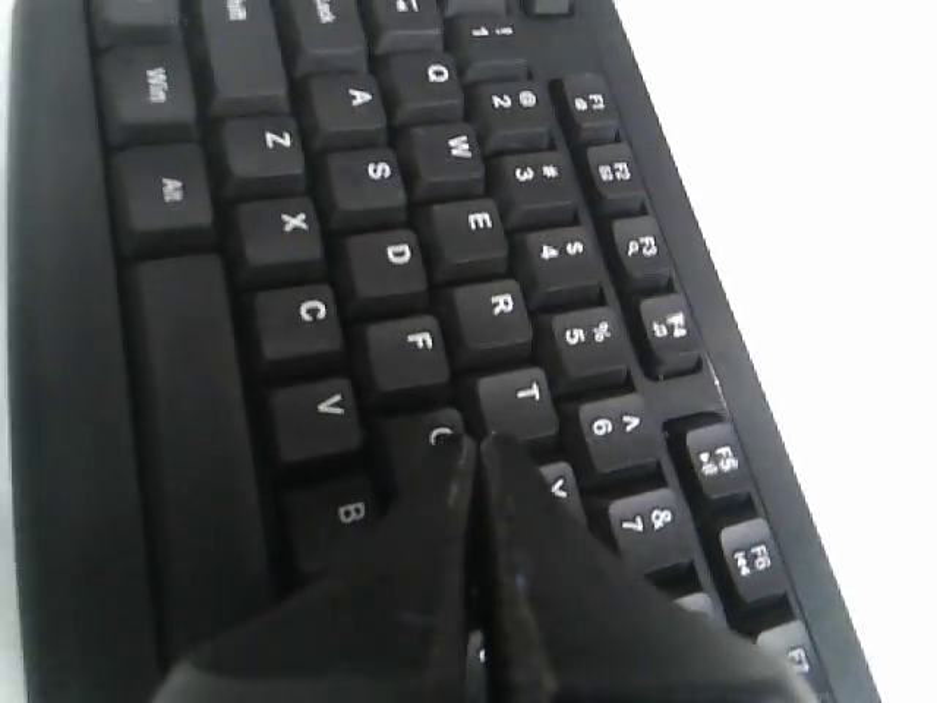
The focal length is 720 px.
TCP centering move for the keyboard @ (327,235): left 1.1 inches and up 1.5 inches
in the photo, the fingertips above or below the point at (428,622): above
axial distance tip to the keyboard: 1.6 inches
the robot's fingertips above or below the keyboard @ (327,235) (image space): below
